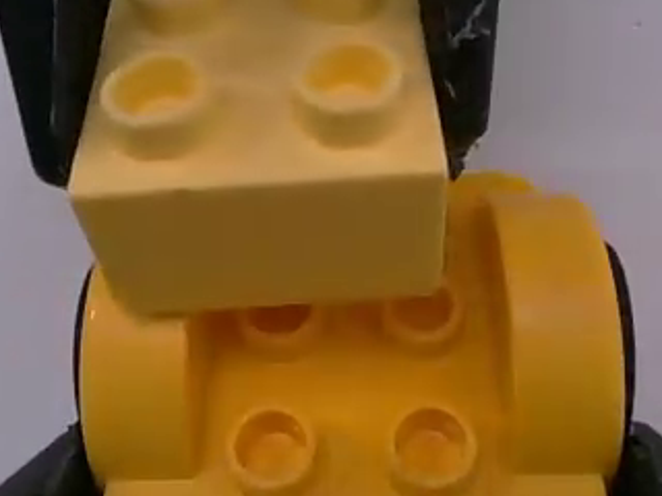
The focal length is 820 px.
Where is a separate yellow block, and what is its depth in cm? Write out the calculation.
Pixel: (261, 164)
Endpoints: (81, 138), (434, 111)
Size in the image = sqrt((434 - 81)^2 + (138 - 111)^2) = 354 px
True size ≈ 3.3 cm
Depth = focal length * true size / size in the image = 820 * 3.3 / 354 = 7.6 cm
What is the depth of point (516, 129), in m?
0.14
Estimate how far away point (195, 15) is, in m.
0.08
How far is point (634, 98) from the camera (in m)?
0.14
